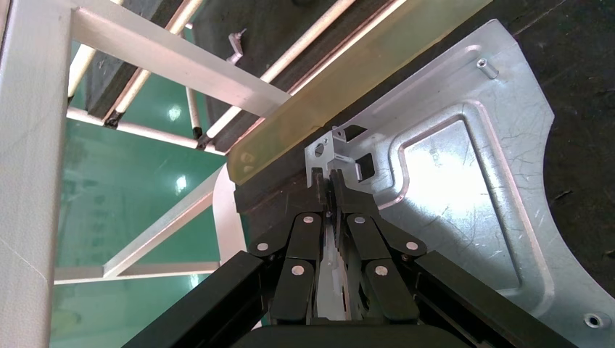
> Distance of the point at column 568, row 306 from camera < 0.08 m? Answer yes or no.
No
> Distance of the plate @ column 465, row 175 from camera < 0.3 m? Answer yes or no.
Yes
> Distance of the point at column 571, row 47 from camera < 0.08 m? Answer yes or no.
No
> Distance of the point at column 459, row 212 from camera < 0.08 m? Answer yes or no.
No
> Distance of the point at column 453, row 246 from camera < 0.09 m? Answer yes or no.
No
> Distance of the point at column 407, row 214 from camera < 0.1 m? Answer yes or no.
No
